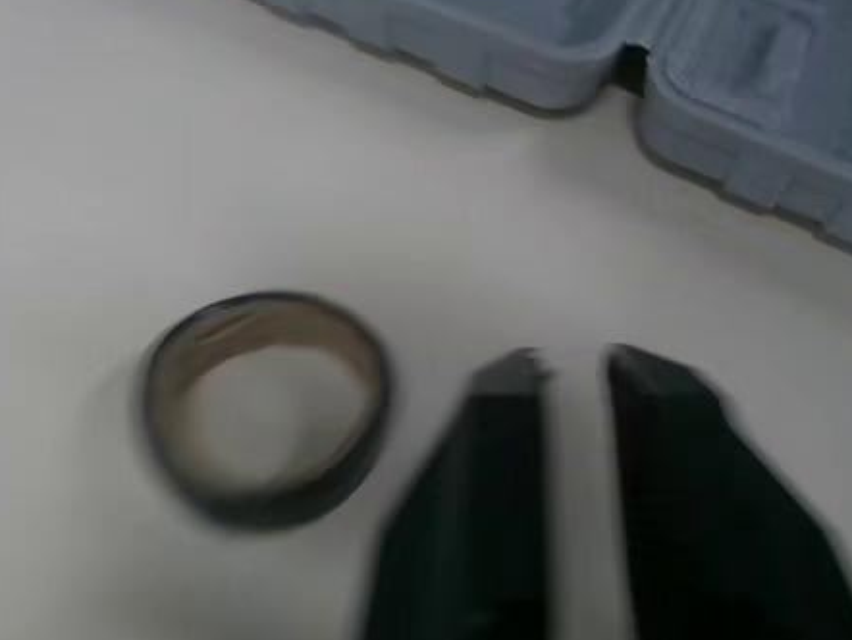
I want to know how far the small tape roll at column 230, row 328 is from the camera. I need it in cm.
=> 14.1 cm.
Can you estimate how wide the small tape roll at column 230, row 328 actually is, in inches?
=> 1.6 in.
